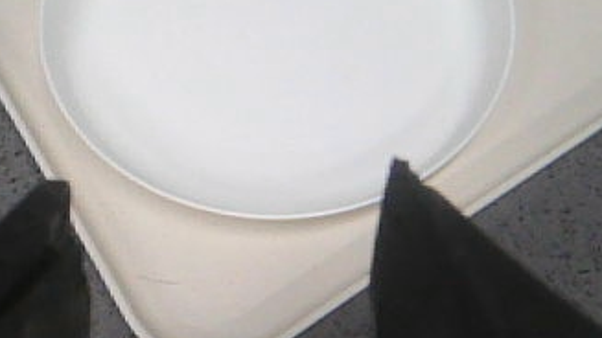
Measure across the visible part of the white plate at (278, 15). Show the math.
Physical size ~ 18.2 cm
Edges: (41, 27), (512, 27)
Apparent size = 512 - 41 = 471 px
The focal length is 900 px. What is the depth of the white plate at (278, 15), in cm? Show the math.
Distance from the camera = focal length * physical size / apparent size = 900 * 18.2 / 471 = 34.8 cm
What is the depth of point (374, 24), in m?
0.364
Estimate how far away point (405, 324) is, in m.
0.109
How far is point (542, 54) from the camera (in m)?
0.354
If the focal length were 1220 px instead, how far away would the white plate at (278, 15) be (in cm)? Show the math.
Distance from the camera = focal length * physical size / apparent size = 1220 * 18.2 / 471 = 47.1 cm
